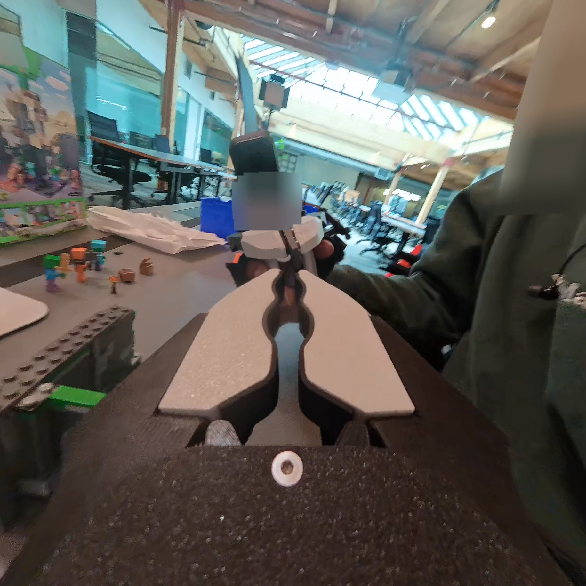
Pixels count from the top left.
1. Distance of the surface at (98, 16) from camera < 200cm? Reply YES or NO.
NO
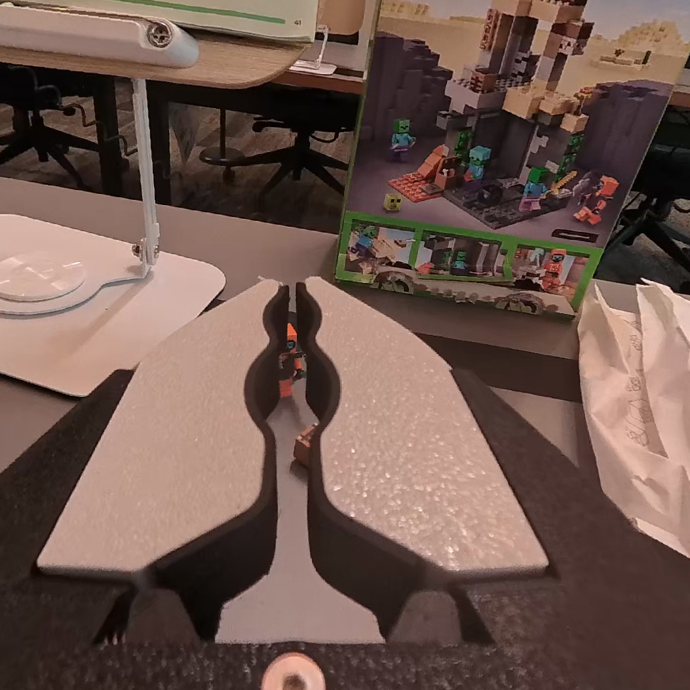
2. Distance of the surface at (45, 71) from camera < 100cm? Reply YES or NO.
NO
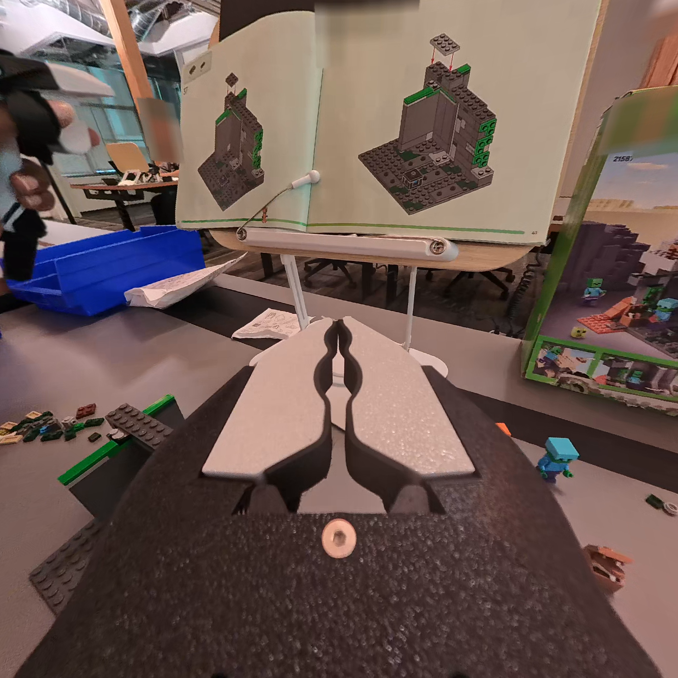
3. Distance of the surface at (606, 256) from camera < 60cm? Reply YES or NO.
YES
